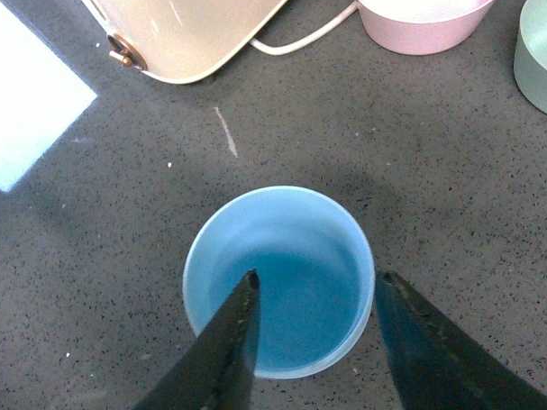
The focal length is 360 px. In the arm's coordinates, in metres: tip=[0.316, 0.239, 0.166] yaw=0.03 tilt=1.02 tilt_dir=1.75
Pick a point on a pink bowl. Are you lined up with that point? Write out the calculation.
Pink bowl: at (418, 11)
Going straight down, the gripper lands at: (339, 335)
Error right in the image ≈ 0.086 m
Error up in the image ≈ 0.260 m
Image right, in the arm's axes = (cos(yaw), sin(yaw)) = (cos(0.03), sin(0.03)) = (1.000, 0.030)
Image up, in the arm's axes = (-sin(yaw), cos(yaw)) = (-0.030, 1.000)
Move = error right × image right + error up × image up = 0.086 × (1.000, 0.030) + 0.260 × (-0.030, 1.000) = (0.078, 0.263) m
New position = tip + move = (0.316, 0.239) + (0.078, 0.263) = (0.394, 0.502) m
Length of the move = √(0.078² + 0.263²) = 0.274 m
Lined up (within 0.02 m)? 0.274 ≥ 0.02, so no
